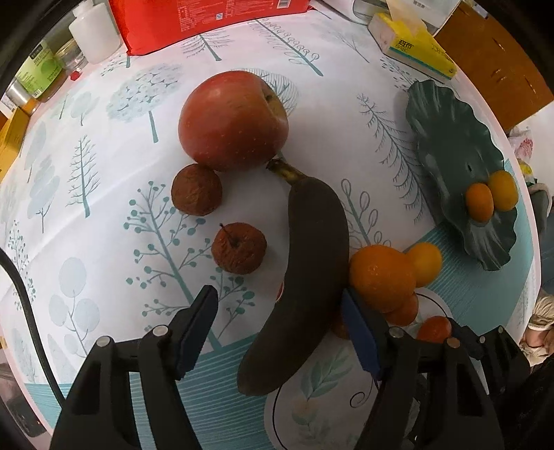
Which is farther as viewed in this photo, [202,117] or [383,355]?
[202,117]

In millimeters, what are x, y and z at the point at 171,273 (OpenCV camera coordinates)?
(-69, 25, 128)

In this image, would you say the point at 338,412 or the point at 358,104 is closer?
the point at 338,412

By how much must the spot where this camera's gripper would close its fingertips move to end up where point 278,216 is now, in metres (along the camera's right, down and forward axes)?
(0.002, -0.047, 0.010)

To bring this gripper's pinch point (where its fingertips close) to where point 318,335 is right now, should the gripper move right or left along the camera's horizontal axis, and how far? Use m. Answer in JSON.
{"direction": "right", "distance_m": 0.024}

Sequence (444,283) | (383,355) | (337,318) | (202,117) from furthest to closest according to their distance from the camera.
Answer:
(444,283) > (337,318) > (202,117) > (383,355)

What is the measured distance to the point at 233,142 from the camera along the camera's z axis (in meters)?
0.096

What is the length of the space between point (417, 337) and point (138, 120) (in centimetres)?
29.9

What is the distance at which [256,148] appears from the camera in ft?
0.340

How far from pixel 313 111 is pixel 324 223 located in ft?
0.348

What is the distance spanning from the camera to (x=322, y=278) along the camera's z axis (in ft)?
0.359

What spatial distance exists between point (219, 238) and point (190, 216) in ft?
0.122

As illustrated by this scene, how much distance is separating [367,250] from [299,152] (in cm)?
8.6

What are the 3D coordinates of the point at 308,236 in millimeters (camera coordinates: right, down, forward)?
(18, 1, 115)

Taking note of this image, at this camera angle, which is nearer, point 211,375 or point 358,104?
point 211,375

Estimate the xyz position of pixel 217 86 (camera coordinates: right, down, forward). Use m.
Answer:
(-0.029, -0.074, 0.085)

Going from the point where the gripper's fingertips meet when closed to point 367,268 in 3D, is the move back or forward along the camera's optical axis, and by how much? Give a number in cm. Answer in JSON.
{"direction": "back", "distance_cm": 2.2}

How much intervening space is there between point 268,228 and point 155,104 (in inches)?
6.13

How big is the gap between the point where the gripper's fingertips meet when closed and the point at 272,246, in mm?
28

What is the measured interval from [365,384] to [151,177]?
231mm

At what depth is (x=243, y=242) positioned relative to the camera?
0.110m

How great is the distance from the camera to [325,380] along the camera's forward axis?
127mm

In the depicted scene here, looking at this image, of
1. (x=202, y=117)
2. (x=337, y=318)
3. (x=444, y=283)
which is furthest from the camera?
(x=444, y=283)

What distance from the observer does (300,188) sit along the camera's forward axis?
0.409ft

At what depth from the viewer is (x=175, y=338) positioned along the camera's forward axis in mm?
69

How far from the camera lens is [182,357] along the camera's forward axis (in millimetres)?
64

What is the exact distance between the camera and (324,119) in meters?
0.157
